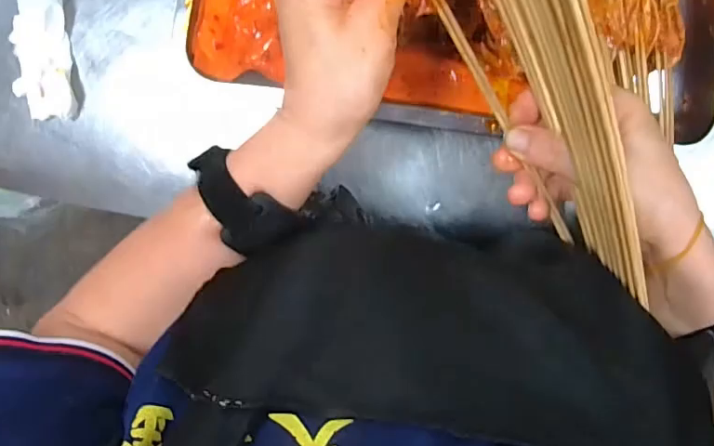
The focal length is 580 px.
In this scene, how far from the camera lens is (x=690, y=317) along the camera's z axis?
0.274m

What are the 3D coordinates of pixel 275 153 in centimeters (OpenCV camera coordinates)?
(-4.1, -3.4, 28.1)

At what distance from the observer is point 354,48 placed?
0.259 meters

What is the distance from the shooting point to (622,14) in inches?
12.81

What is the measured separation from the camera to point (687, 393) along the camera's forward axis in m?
0.211

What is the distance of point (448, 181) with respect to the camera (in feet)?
1.295

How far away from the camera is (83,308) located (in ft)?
0.974

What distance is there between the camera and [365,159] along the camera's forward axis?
39.9 cm

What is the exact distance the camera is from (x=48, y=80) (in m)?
0.406

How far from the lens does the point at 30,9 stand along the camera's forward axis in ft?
1.285
